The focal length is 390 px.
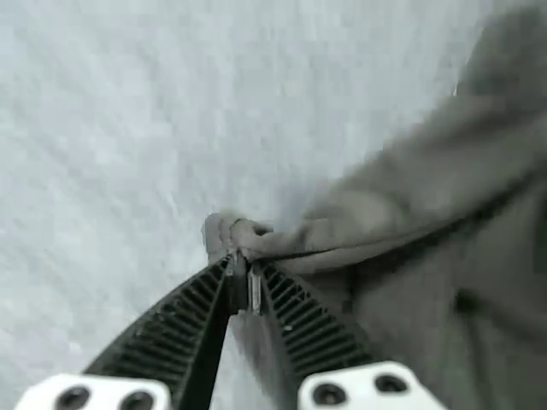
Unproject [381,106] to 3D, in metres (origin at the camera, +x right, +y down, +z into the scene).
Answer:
(0.057, -0.046, 0.190)

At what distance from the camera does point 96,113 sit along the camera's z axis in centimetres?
19.3

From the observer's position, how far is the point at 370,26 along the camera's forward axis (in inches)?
7.39

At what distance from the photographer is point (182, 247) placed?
0.630 feet

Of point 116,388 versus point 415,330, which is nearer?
point 116,388

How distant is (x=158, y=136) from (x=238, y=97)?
0.044 metres

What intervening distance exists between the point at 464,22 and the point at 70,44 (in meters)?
0.192

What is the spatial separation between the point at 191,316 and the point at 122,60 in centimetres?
14.6

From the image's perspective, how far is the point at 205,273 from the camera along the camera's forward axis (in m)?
0.116

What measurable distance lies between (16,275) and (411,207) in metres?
0.193

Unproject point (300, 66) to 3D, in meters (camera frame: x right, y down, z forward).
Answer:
(0.018, -0.066, 0.190)

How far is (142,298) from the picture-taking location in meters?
0.192

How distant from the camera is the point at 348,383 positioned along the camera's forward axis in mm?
73

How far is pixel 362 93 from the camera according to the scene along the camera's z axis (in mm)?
190

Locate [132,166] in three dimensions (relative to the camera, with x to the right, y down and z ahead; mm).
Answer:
(-65, -17, 193)

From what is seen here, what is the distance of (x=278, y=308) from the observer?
102 mm

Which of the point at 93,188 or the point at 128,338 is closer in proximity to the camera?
the point at 128,338

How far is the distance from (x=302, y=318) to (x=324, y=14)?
152 mm

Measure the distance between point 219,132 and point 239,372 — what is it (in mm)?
117

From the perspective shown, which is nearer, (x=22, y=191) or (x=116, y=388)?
(x=116, y=388)

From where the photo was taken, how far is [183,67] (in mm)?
191
